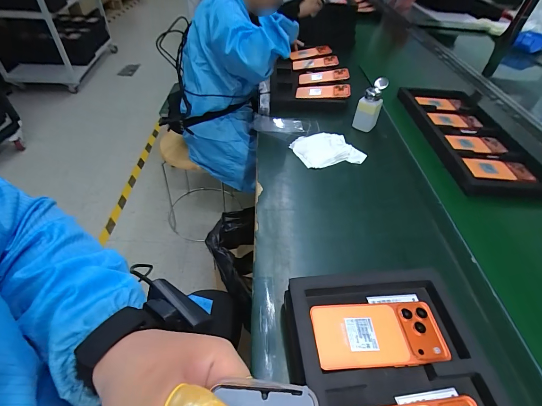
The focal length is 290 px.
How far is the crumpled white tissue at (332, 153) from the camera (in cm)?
70.8
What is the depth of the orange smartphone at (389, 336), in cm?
35.8
